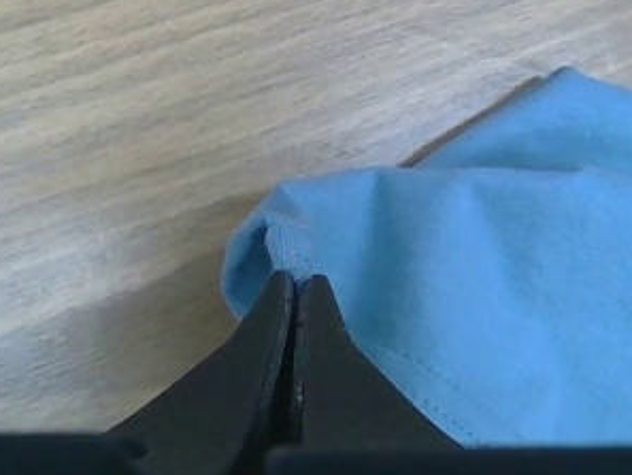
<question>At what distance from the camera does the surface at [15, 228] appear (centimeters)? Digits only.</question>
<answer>19.6</answer>
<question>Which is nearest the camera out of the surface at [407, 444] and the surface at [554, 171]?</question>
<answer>surface at [407, 444]</answer>
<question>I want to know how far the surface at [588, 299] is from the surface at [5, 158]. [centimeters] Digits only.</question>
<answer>13.9</answer>
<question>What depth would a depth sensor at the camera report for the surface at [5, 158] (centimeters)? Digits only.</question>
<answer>19.5</answer>
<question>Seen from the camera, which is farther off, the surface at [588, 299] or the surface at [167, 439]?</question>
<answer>surface at [588, 299]</answer>
